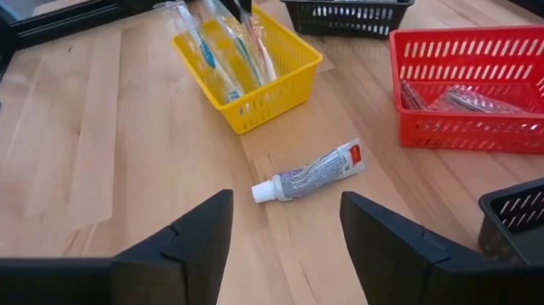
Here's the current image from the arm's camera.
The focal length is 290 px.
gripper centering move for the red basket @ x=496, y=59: Right 21 centimeters, then up 4 centimeters.
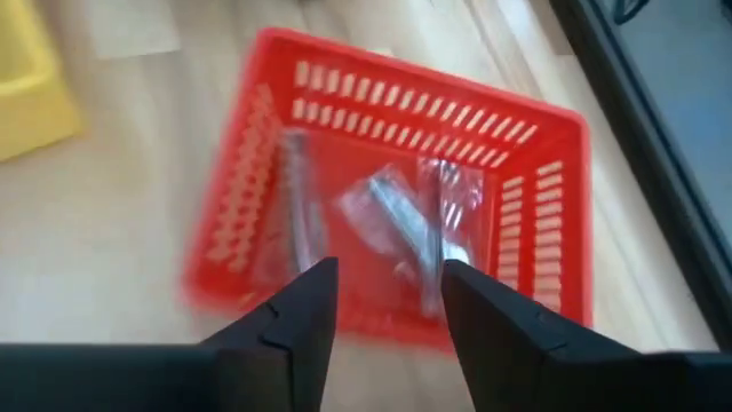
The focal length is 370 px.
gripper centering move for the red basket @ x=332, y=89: Left 3 centimeters, then up 5 centimeters.
